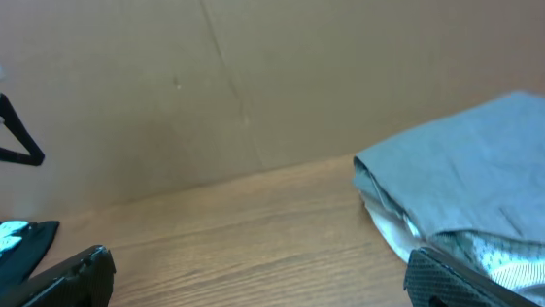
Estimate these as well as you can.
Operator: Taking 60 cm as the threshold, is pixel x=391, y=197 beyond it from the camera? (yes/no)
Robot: no
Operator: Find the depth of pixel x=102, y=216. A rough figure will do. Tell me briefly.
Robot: Pixel x=102, y=216 sits about 73 cm away.
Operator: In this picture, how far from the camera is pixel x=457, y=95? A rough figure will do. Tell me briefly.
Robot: Looks like 61 cm.
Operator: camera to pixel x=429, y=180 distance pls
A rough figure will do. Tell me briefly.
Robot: It's about 38 cm away.
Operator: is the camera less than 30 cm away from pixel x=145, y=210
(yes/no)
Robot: no
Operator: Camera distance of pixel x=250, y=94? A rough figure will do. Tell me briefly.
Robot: Its depth is about 61 cm.
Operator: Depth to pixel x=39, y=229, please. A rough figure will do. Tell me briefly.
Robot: 73 cm from the camera.
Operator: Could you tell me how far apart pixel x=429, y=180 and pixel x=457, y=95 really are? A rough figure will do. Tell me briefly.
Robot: They're about 31 cm apart.
